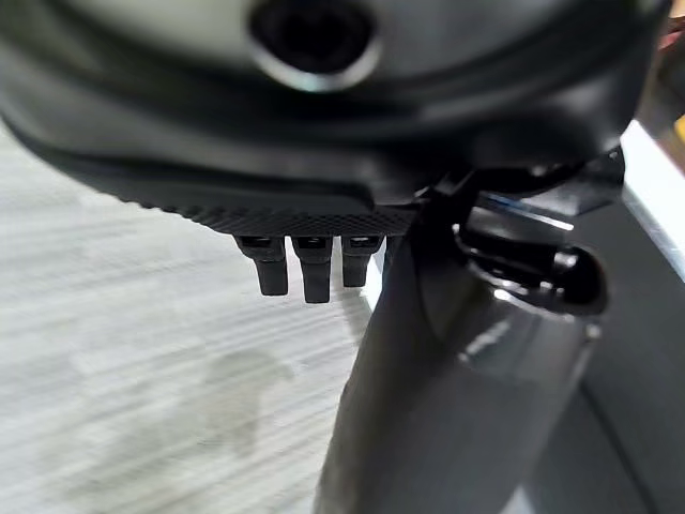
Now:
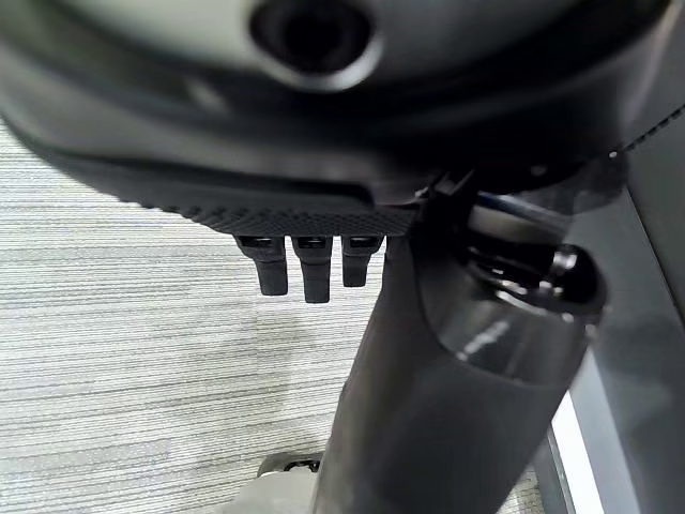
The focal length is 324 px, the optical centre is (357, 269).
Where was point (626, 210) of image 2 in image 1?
hidden
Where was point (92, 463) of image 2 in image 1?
out of view
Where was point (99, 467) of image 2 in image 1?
out of view
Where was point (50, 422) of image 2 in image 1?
out of view
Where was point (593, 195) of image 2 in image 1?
on the gripper
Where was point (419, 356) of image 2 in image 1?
on the gripper
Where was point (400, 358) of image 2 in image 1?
on the gripper
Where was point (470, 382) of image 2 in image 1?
on the gripper
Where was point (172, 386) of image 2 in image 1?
out of view
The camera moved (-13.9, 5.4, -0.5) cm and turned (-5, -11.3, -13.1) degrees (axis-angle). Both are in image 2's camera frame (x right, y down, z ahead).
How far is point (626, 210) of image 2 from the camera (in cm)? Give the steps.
Same point in image 1: hidden, so can't triangulate
Depth by eye ≈ 67.9 cm
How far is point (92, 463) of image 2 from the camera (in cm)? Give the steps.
Same point in image 1: out of view, so can't triangulate
Depth by eye ≈ 46.9 cm
